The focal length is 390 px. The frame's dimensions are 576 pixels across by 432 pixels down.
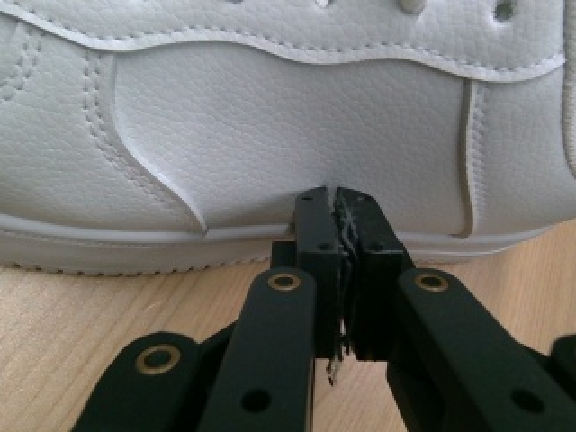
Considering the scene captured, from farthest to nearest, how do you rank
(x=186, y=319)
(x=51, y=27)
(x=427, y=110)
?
1. (x=186, y=319)
2. (x=427, y=110)
3. (x=51, y=27)

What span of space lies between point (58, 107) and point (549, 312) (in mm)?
215

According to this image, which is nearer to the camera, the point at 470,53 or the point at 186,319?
the point at 470,53

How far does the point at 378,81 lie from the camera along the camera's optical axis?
9.3 centimetres

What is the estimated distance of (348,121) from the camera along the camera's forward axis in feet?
0.328

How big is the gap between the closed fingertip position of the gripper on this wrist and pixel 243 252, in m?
0.030

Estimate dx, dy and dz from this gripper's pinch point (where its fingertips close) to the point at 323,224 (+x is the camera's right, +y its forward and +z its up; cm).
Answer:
(-0.4, -2.7, 0.6)

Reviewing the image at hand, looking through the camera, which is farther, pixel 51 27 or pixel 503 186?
pixel 503 186

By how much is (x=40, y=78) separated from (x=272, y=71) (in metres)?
0.048

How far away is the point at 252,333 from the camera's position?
0.060m

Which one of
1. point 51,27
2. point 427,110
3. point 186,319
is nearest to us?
point 51,27

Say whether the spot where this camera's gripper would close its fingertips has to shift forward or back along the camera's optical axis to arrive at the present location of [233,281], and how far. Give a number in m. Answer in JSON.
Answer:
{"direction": "forward", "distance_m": 0.019}

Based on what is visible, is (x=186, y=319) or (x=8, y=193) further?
(x=186, y=319)

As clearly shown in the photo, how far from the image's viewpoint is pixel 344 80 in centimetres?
9.2

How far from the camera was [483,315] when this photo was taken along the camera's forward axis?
0.205 ft

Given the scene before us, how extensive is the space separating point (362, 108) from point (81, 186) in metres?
0.071

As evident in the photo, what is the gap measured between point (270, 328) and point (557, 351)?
4.4 cm

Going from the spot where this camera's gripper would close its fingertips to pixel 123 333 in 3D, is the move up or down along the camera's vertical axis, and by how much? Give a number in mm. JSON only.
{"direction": "down", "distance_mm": 27}

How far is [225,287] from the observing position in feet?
0.428

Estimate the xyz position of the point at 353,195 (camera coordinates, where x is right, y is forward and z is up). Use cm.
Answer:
(1.7, 9.9, 0.5)

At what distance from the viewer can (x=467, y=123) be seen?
101 mm

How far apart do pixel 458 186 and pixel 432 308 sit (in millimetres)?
64

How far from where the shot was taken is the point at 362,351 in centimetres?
8.6

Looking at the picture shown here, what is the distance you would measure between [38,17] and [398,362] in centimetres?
9.6

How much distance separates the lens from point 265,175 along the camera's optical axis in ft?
0.355

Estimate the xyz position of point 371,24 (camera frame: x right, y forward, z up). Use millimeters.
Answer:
(18, 85, 42)

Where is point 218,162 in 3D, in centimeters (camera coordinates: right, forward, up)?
(-1.8, 10.2, 1.4)
